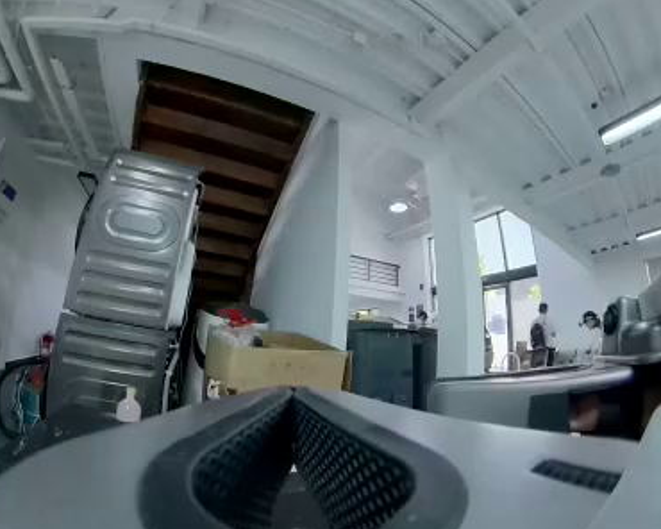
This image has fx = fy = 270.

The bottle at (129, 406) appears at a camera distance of 0.66 m.
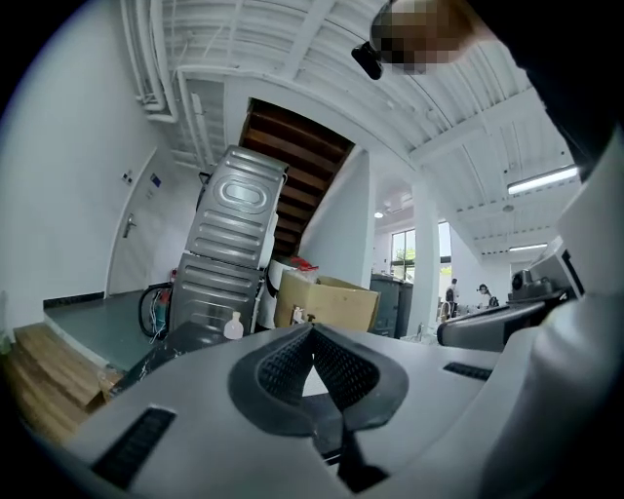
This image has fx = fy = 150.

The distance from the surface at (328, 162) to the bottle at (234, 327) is 1.98 m.
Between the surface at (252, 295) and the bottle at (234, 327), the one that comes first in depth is the bottle at (234, 327).
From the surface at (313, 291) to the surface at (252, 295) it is 0.41 m.
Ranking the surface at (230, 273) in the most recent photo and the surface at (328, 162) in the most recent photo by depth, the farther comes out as the surface at (328, 162) in the most recent photo.
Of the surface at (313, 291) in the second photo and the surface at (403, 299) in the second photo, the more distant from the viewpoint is the surface at (403, 299) in the second photo.
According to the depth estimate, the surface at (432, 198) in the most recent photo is 1.58 m from the camera.
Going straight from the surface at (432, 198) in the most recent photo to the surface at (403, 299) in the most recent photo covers 1.38 m.
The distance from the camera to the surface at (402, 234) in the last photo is 3.96 m.
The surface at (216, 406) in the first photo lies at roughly 0.09 m from the camera.
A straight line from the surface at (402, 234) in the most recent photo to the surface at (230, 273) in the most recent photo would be 4.49 m long.
